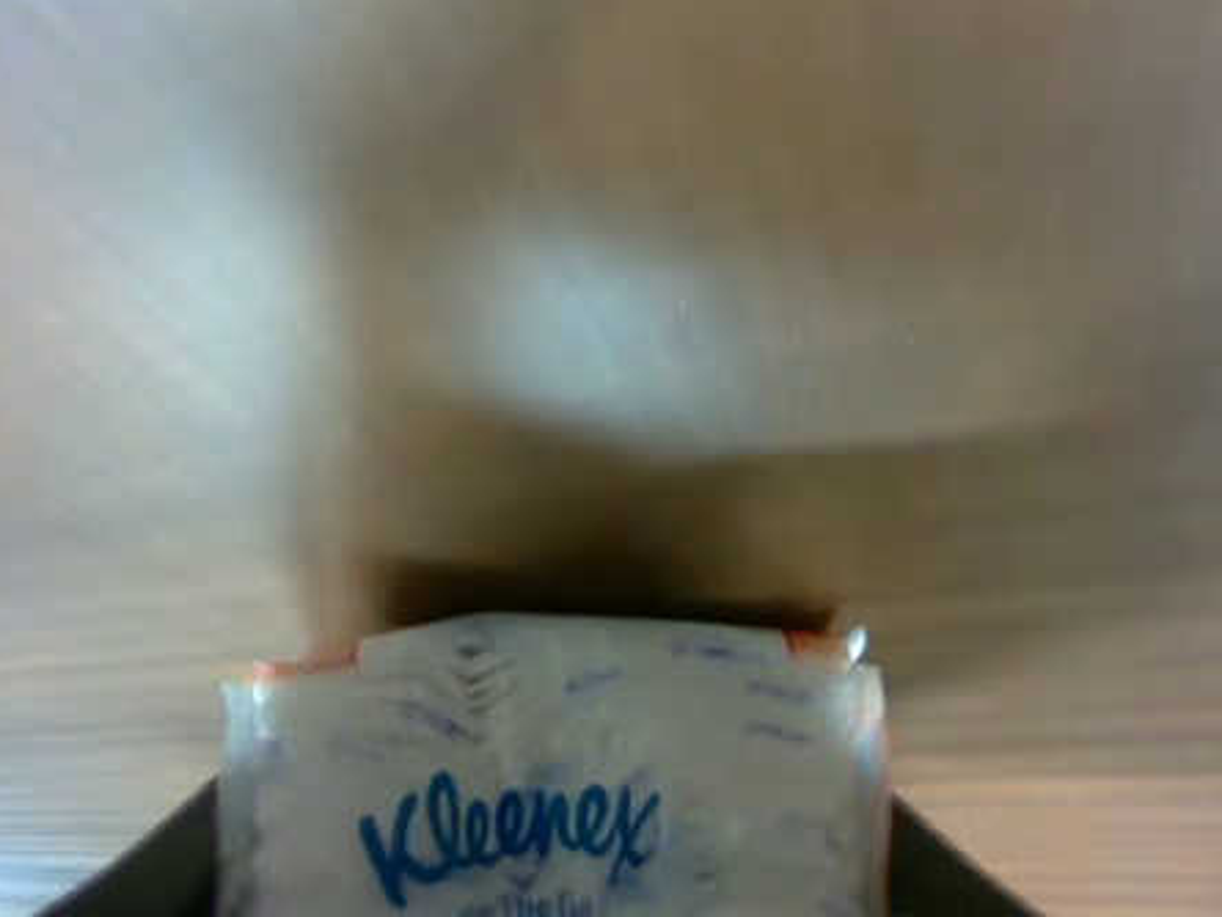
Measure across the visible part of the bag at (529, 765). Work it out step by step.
Real span ≈ 4.7 cm
Edge pixels: (224, 765), (882, 765)
Span in pixels = 882 − 224 = 658 px
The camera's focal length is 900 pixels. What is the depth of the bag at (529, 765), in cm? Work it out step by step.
Distance from the camera = focal length × real span / span in pixels = 900 × 4.7 / 658 = 6.4 cm
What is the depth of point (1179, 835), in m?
0.10
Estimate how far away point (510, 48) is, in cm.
4.2
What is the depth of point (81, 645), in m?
0.10
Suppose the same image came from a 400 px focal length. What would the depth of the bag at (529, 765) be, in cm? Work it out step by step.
Distance from the camera = focal length × real span / span in pixels = 400 × 4.7 / 658 = 2.9 cm
